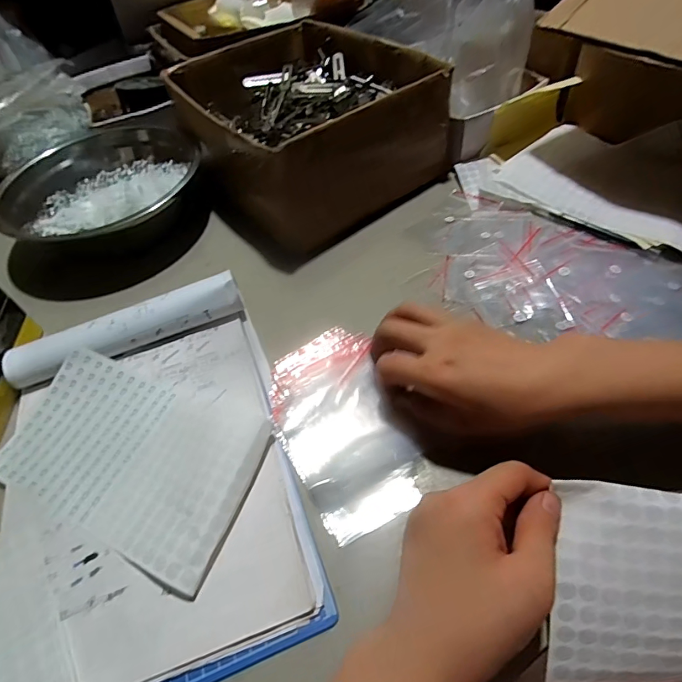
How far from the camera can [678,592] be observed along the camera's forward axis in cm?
24.0

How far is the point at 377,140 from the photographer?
1.551ft

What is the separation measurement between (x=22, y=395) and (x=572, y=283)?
20.73 inches

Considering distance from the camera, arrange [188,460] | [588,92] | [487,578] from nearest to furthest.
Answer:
[487,578], [188,460], [588,92]

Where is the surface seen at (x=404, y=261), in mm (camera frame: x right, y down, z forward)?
(70, -88, 473)

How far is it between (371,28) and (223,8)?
0.302 metres

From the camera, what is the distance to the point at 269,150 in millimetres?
409

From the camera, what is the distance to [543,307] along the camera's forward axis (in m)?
0.403

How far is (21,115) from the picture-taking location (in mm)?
620

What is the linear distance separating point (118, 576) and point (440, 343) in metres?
0.275

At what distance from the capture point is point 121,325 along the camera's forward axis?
399mm

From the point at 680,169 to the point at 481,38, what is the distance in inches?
11.05

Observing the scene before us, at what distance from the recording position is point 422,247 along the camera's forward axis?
48.1 cm

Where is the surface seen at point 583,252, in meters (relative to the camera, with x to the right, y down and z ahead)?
(0.246, -0.089, 0.434)

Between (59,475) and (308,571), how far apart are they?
21.8 centimetres

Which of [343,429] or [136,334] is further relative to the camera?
[136,334]

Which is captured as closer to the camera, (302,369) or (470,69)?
(302,369)

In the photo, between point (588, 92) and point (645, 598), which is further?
point (588, 92)

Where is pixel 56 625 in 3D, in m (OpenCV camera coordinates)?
(-0.183, 0.183, 0.276)

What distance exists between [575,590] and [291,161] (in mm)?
406

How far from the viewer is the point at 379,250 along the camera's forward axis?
48.6 centimetres

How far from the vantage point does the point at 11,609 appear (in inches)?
11.13

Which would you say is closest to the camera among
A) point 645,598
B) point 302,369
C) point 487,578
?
point 487,578
